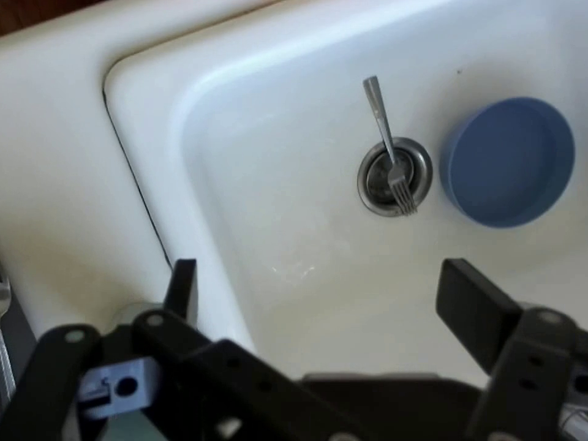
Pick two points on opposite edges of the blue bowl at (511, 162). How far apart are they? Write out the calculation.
True size: about 16.5 cm
Edge pixels: (475, 113), (544, 212)
Size in the image = sqrt((544 - 475)^2 + (212 - 113)^2) = 121 px
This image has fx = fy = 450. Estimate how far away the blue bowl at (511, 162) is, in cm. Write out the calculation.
Distance from the camera = focal length * true size / size in the image = 450 * 16.5 / 121 = 61.4 cm
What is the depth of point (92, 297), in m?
0.412
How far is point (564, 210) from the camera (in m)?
0.612
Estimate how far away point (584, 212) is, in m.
0.616
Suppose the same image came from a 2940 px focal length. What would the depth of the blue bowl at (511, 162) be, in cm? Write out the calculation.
Distance from the camera = focal length * true size / size in the image = 2940 * 16.5 / 121 = 400.9 cm
